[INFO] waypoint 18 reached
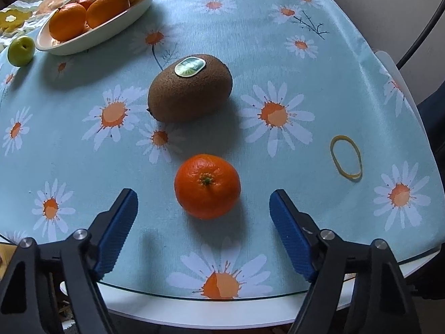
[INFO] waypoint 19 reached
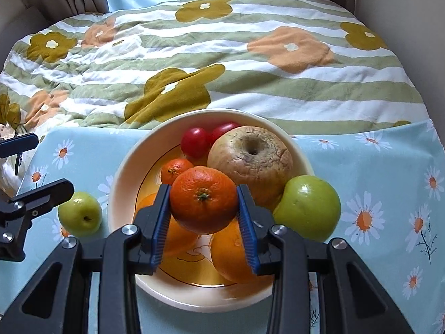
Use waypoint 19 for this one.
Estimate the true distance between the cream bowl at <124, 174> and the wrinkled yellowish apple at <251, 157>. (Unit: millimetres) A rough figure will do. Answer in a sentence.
Going straight from the cream bowl at <124, 174> to the wrinkled yellowish apple at <251, 157> covers 134 mm.
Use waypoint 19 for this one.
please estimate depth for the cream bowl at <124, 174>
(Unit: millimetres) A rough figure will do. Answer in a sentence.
The camera is separated from the cream bowl at <124, 174> by 208 mm.
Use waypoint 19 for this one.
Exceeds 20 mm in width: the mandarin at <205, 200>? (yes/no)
yes
